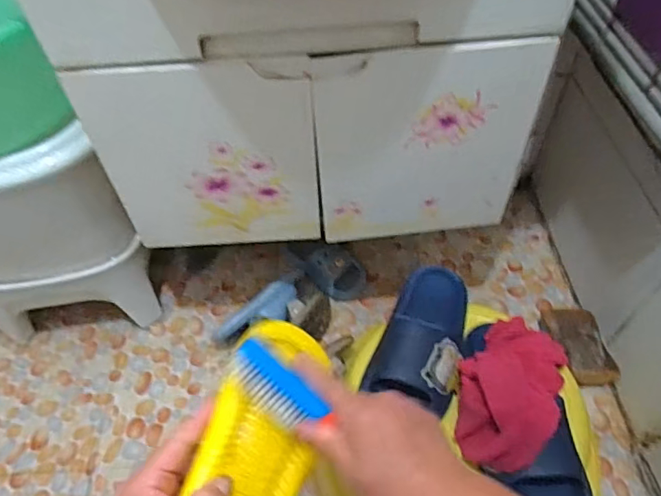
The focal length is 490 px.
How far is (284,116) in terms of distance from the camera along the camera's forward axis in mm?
585

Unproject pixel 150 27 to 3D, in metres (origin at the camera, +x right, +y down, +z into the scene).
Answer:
(-0.180, -0.221, 0.496)

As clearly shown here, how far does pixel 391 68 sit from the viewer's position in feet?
1.757

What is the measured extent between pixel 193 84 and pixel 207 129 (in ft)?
0.192

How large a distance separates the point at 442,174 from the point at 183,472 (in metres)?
0.479

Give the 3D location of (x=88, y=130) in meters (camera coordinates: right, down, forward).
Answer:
(-0.285, -0.139, 0.583)

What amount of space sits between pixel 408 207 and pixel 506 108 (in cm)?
19.3

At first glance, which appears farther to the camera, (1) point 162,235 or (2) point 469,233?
(2) point 469,233

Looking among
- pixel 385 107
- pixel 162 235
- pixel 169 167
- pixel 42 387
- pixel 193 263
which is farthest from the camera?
pixel 193 263

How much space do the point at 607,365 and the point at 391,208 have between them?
0.487 m

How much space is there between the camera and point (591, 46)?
713mm

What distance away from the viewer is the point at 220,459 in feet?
1.188

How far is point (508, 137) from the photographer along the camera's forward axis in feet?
2.045

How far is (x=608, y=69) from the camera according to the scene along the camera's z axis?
672 mm

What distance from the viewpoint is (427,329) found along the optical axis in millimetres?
661

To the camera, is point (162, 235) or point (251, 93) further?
point (162, 235)

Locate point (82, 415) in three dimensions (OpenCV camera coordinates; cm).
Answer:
(-43.5, 29.4, 86.5)

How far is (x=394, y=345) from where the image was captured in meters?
0.677

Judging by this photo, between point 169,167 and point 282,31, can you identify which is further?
point 169,167

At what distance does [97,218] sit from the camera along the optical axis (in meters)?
0.784

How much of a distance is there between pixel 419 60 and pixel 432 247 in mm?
574

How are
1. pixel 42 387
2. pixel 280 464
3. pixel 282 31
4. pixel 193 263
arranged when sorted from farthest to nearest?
pixel 193 263 → pixel 42 387 → pixel 282 31 → pixel 280 464

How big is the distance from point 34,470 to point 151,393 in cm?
20.8
